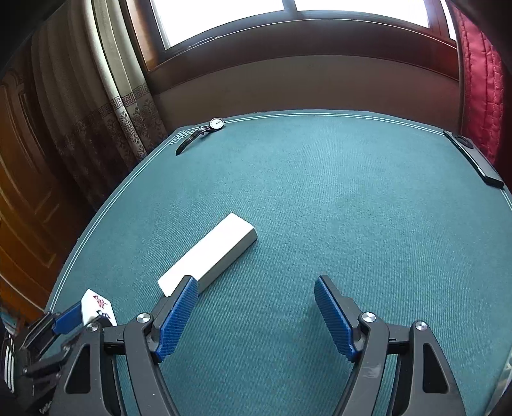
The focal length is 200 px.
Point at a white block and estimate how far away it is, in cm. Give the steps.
Position in the image: (233, 234)
Opposite edges: (194, 245), (221, 273)
Apparent size = √((221 - 194)² + (273 - 245)²) = 39 px
True size ≈ 3.2 cm
Distance from the camera = focal length × true size / apparent size = 200 × 3.2 / 39 = 16.4 cm
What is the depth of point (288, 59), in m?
0.389
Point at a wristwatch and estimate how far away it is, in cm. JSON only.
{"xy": [216, 123], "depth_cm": 36.9}
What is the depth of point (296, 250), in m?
0.154
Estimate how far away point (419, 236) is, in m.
0.130
